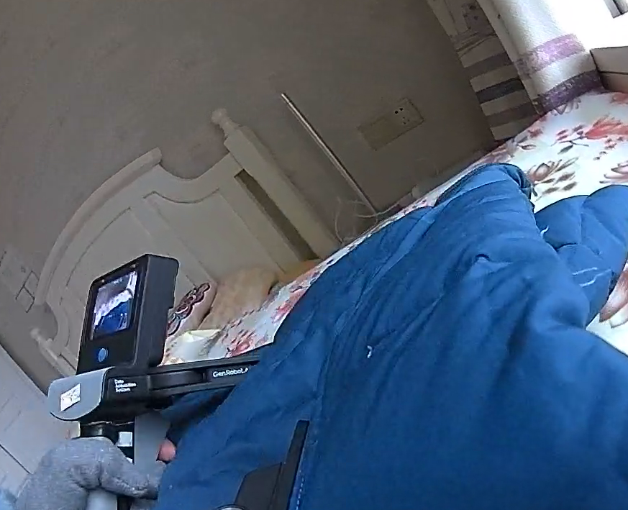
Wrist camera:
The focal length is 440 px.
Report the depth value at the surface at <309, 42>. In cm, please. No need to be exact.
122
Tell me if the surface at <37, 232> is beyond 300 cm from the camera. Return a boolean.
false
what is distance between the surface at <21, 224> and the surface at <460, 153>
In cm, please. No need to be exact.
184
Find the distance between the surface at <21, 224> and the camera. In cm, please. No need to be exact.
173
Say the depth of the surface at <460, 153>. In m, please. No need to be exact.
1.25
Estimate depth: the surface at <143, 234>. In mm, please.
1552
